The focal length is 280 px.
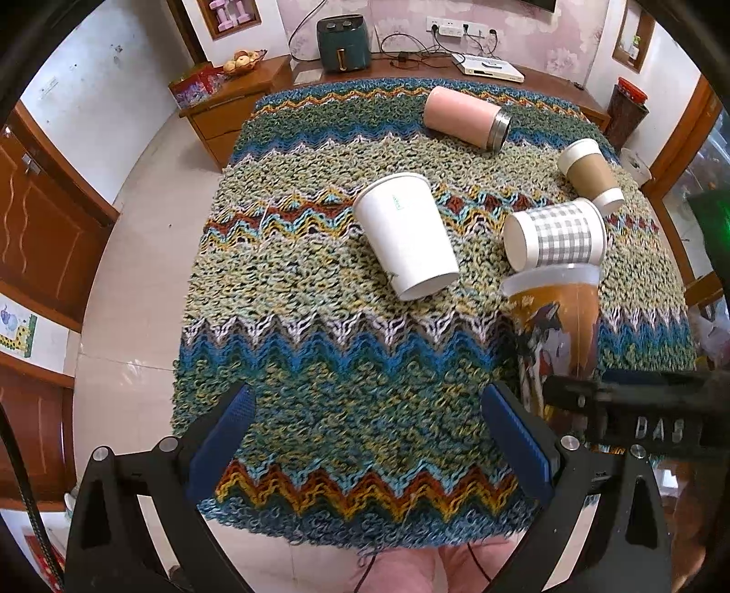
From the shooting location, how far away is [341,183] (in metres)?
0.291

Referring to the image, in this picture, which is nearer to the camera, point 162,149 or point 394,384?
point 394,384

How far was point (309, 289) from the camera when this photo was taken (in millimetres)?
252

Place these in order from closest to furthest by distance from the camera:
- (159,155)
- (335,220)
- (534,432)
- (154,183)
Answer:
(534,432) < (335,220) < (154,183) < (159,155)

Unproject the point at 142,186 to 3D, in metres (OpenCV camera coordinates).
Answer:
(-1.629, -0.862, 1.413)

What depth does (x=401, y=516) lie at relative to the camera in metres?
0.178

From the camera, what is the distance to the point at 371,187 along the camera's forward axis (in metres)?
0.204

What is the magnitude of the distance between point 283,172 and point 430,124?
7.79 inches

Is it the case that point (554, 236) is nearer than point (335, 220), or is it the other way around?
point (554, 236)

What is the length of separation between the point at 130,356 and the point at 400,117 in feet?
4.661

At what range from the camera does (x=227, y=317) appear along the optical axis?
253 mm

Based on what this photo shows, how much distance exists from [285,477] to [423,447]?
0.386 feet

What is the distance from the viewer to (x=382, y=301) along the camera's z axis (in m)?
0.243

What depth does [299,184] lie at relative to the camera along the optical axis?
30.1 centimetres

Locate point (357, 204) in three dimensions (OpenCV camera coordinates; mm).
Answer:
(-8, -82, 218)

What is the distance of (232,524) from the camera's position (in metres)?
0.180

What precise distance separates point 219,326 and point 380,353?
160 mm
